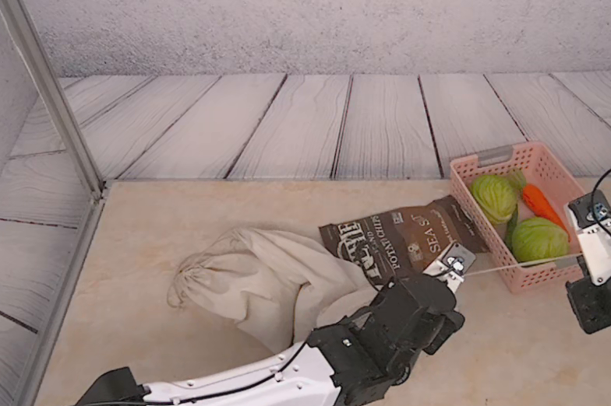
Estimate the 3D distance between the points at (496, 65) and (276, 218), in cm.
51.1
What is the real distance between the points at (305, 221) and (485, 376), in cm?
45.8
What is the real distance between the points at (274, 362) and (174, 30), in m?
0.698
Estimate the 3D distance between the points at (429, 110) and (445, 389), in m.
0.526
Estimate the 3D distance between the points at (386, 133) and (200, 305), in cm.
49.4
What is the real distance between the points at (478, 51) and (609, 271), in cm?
56.5
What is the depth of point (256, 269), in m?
0.962
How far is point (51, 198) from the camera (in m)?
1.113
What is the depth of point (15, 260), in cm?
98.5
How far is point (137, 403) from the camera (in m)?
0.473
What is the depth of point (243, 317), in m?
0.947
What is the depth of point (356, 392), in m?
0.578
